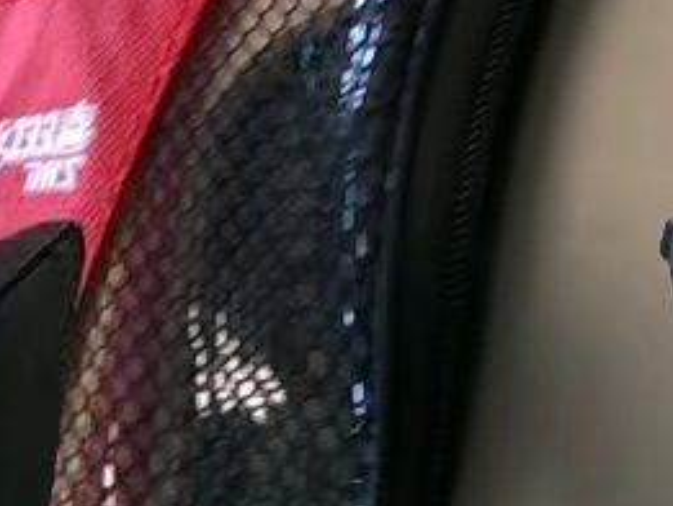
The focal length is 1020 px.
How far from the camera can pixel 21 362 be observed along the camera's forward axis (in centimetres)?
10.1

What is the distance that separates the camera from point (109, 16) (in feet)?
0.586

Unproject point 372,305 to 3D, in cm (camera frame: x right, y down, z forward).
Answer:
(0.5, 0.7, 14.1)

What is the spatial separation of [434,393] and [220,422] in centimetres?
3.3

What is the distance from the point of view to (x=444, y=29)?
0.142m

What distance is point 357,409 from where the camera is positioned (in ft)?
0.465

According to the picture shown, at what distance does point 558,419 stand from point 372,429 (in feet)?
0.082

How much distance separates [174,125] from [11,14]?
2.21 inches

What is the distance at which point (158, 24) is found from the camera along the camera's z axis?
0.171m

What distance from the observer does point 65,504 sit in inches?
6.56

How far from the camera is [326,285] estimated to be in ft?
0.480

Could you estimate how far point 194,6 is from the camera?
0.547 feet

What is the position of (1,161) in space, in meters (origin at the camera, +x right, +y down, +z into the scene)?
(-0.064, -0.018, 0.191)

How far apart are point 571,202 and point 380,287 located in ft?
0.096

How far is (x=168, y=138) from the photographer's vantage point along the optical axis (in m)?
0.165

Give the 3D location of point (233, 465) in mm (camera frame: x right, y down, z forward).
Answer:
(-15, 31, 152)

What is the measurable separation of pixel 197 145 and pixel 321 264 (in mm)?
32

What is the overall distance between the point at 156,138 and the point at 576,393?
7.8 cm
